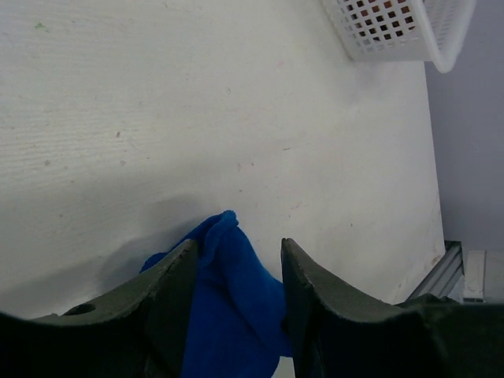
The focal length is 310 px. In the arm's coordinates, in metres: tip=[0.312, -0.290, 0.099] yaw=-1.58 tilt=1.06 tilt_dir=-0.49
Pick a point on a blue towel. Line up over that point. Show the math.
Blue towel: pixel (237, 339)
Going straight down, the gripper lands at: (162, 229)
Offset right in the picture ≈ 0.053 m
Offset up in the picture ≈ -0.086 m
Picture right, in the arm's axes = (cos(yaw), sin(yaw)) = (cos(-1.58), sin(-1.58)) = (-0.009, -1.000)
Picture up, in the arm's axes = (-sin(yaw), cos(yaw)) = (1.000, -0.009)
Move = offset right × picture right + offset up × picture up = 0.053 × (-0.009, -1.000) + (-0.086) × (1.000, -0.009) = (-0.086, -0.052) m
Target = tip + move = (0.312, -0.290) + (-0.086, -0.052) = (0.226, -0.342) m
Distance to move = √((-0.086)² + (-0.052)²) = 0.100 m
Lined up already (within 0.02 m)? 0.100 ≥ 0.02, so no
